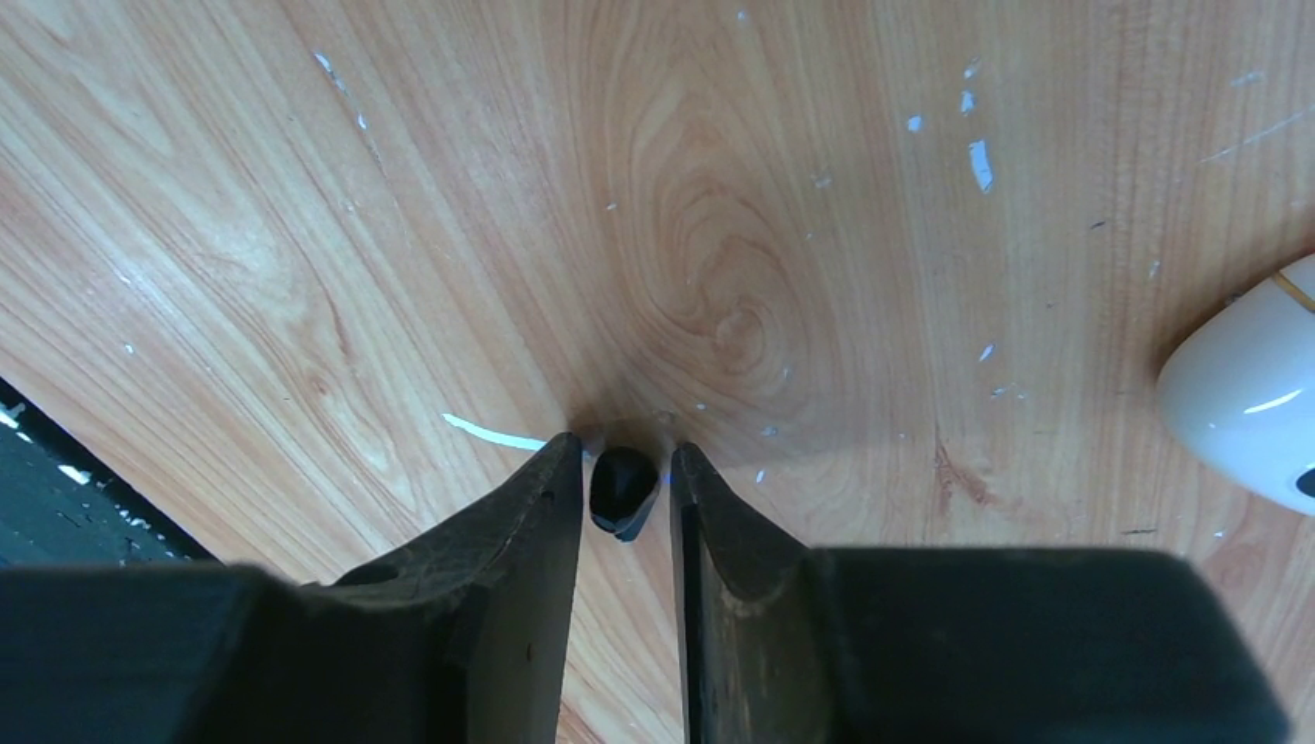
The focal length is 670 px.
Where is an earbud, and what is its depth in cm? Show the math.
Position in the image: (622, 487)
Opposite edges: (601, 528), (640, 451)
Span in the image = √((640 − 601)² + (528 − 451)²) = 86 px
Real span ≈ 1.9 cm
Distance from the camera = focal length × real span ÷ span in the image = 670 × 1.9 ÷ 86 = 14.8 cm
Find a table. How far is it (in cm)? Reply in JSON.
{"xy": [807, 202], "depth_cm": 11.0}
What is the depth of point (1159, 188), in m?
0.104
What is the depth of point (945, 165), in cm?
10.5
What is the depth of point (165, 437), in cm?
16.1
